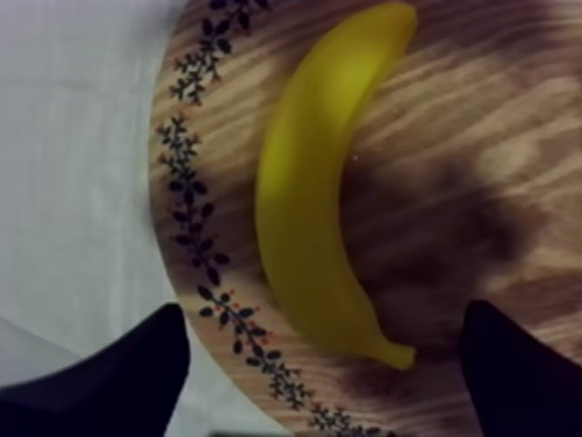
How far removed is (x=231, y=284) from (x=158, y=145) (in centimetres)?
7.1

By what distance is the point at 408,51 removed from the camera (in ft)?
0.54

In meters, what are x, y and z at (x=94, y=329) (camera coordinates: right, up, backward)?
(-0.120, -0.066, -0.250)

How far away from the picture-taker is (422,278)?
0.19 metres

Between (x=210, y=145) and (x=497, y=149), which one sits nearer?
(x=497, y=149)

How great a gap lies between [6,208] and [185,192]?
144 millimetres

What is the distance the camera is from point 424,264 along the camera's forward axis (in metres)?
0.18

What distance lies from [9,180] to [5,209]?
2.1 centimetres

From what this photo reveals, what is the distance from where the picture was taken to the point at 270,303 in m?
0.20

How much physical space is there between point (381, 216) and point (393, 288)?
0.106 ft

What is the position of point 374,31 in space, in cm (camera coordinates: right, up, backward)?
(2.8, 6.5, -14.6)

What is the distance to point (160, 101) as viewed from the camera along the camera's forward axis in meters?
0.19

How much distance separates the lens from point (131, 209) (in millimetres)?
218

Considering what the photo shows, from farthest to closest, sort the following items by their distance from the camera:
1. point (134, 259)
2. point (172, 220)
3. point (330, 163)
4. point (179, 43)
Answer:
point (134, 259), point (172, 220), point (179, 43), point (330, 163)

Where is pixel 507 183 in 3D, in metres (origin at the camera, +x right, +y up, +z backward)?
(0.086, 0.014, -0.166)

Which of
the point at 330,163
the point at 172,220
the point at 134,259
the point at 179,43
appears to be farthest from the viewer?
the point at 134,259

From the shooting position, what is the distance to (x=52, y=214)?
0.772ft

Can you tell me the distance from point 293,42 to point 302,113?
0.04 m

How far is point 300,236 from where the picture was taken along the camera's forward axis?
159 mm

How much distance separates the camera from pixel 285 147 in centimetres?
15.3

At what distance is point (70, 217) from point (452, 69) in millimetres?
207

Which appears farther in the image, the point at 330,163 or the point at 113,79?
the point at 113,79

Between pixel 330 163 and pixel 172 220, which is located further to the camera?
pixel 172 220
